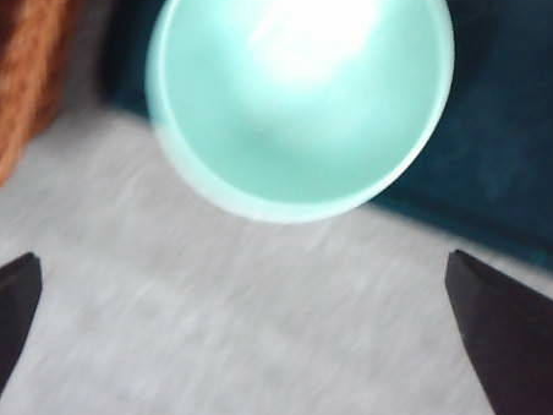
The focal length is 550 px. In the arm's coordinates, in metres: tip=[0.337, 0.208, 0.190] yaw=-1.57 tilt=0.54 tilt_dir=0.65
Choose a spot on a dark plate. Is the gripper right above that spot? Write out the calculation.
Dark plate: pixel (527, 89)
Spot straight below the gripper: (353, 213)
Error right in the image ≈ 0.077 m
Error up in the image ≈ 0.058 m
Image right, in the arm's axes = (cos(yaw), sin(yaw)) = (cos(-1.57), sin(-1.57)) = (0.001, -1.000)
Image up, in the arm's axes = (-sin(yaw), cos(yaw)) = (1.000, 0.001)
Move = error right × image right + error up × image up = 0.077 × (0.001, -1.000) + 0.058 × (1.000, 0.001) = (0.058, -0.077) m
New position = tip + move = (0.337, 0.208) + (0.058, -0.077) = (0.395, 0.131) m
Length of the move = √(0.058² + (-0.077)²) = 0.096 m
Lined up (within 0.02 m)? 0.096 ≥ 0.02, so no
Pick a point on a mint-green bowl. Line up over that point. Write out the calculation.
Mint-green bowl: pixel (301, 65)
Spot straight below the gripper: (353, 213)
Error right in the image ≈ -0.024 m
Error up in the image ≈ 0.073 m
Image right, in the arm's axes = (cos(yaw), sin(yaw)) = (cos(-1.57), sin(-1.57)) = (0.001, -1.000)
Image up, in the arm's axes = (-sin(yaw), cos(yaw)) = (1.000, 0.001)
Move = error right × image right + error up × image up = -0.024 × (0.001, -1.000) + 0.073 × (1.000, 0.001) = (0.073, 0.024) m
New position = tip + move = (0.337, 0.208) + (0.073, 0.024) = (0.410, 0.232) m
Length of the move = √(0.073² + 0.024²) = 0.077 m
Lined up before moving (within 0.02 m)? 0.077 ≥ 0.02, so no
